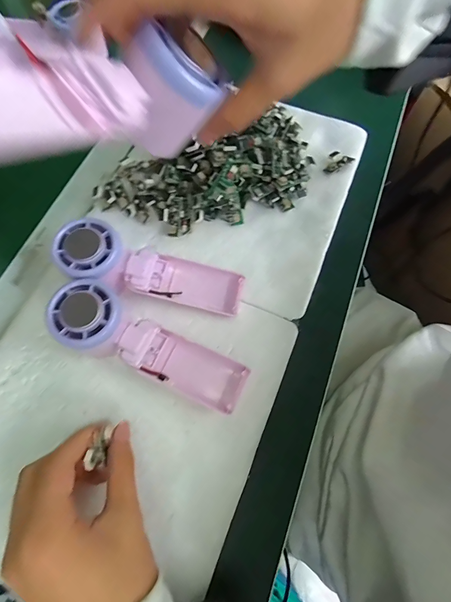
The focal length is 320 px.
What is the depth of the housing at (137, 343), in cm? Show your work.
Edge pixels: (50, 300), (244, 383)
True span ≈ 17.5 cm
Span in pixels = √((244 - 50)² + (383 - 300)²) = 211 px
Distance from the camera = focal length · true span / span in pixels = 320 · 17.5 / 211 = 26.5 cm
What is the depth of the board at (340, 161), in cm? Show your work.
Edge pixels: (337, 150), (327, 173)
True span ≈ 2.9 cm
Span in pixels = √((337 - 327)² + (173 - 150)²) = 25 px
Distance from the camera = focal length · true span / span in pixels = 320 · 2.9 / 25 = 37.1 cm
